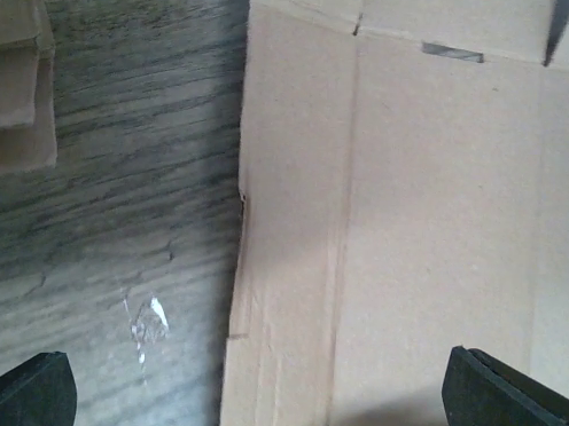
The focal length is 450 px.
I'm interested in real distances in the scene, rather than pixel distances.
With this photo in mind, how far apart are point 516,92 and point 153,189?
16.4cm

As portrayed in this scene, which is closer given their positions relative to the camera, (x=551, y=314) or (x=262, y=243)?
(x=262, y=243)

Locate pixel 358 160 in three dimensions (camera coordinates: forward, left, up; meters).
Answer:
(0.185, -0.030, 0.021)

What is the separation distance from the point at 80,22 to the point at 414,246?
15.6 centimetres

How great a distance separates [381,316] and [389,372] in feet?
0.078

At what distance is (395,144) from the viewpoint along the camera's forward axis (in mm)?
190

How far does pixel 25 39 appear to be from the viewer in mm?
146

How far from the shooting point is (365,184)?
18.6 centimetres

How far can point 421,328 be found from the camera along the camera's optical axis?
19.2 cm

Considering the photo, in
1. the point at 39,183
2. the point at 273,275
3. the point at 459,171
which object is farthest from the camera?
the point at 459,171

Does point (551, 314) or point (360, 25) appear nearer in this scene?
point (360, 25)

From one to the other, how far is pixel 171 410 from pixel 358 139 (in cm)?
12.8

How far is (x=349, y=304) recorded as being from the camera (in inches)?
7.20

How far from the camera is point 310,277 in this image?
0.179 meters

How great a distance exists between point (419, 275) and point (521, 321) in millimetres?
55

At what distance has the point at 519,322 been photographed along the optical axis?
20.5 cm

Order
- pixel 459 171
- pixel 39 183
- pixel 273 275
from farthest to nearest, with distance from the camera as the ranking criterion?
pixel 459 171 → pixel 273 275 → pixel 39 183

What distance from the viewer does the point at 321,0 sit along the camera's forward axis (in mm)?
182

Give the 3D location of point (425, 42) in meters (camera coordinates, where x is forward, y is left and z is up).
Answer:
(0.194, -0.060, 0.072)

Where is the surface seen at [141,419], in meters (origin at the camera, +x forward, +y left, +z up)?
(0.161, 0.052, -0.076)

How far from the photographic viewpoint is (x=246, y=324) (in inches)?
6.73

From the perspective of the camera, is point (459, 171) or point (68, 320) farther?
point (459, 171)

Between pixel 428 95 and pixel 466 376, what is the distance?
0.449 feet
